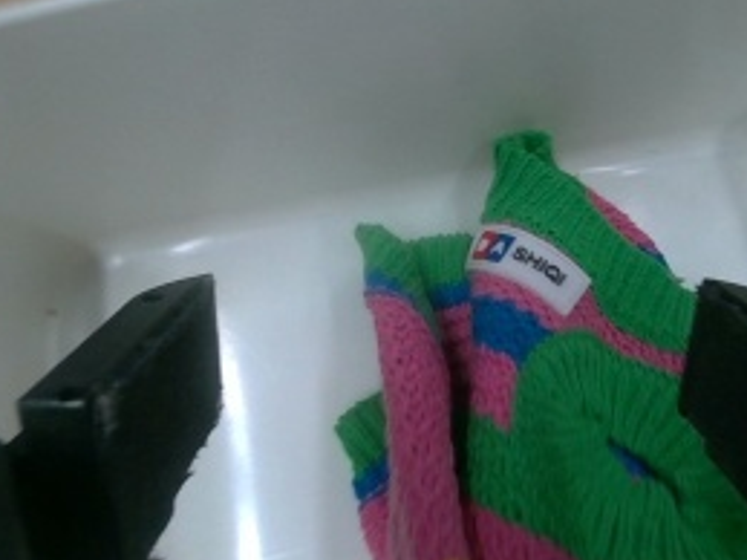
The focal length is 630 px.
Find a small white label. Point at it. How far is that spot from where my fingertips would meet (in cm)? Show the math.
Where the fingertips would meet: at (438, 321), depth ≈ 11.2 cm
Small white label: at (514, 255), depth ≈ 15.9 cm
Forward = object depth − fingertip depth = 15.9 − 11.2 = 4.7 cm
Right of the fingertips ≈ 2.3 cm
Down from the fingertips ≈ -1.4 cm
Distance = √(forward² + right² + down²) = √(4.7² + 2.3² + (-1.4)²) = 5.4 cm
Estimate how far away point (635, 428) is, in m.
0.150
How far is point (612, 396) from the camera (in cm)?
15.1
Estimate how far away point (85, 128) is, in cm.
15.3
